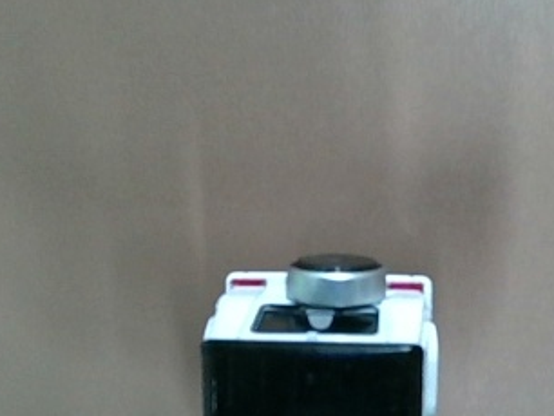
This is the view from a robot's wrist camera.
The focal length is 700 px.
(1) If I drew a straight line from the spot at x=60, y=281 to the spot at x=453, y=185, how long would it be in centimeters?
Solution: 10.4 centimeters
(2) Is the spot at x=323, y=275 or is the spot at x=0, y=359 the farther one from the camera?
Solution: the spot at x=0, y=359
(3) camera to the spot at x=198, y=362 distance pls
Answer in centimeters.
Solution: 18.6 centimeters
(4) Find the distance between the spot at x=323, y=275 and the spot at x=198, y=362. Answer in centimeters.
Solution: 6.0 centimeters
